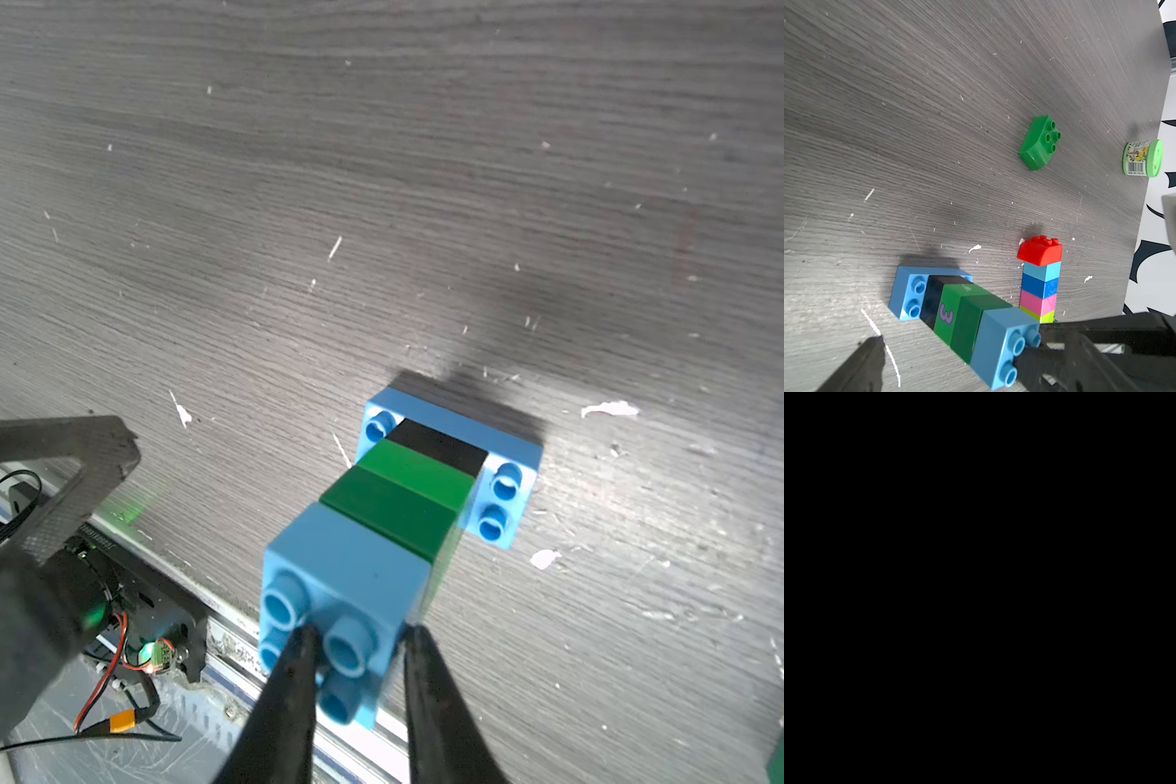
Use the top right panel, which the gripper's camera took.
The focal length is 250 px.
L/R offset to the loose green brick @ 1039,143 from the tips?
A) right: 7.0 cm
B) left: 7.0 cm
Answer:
A) right: 7.0 cm
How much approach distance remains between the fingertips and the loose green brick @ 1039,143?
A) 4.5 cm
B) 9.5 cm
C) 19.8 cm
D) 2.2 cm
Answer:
C) 19.8 cm
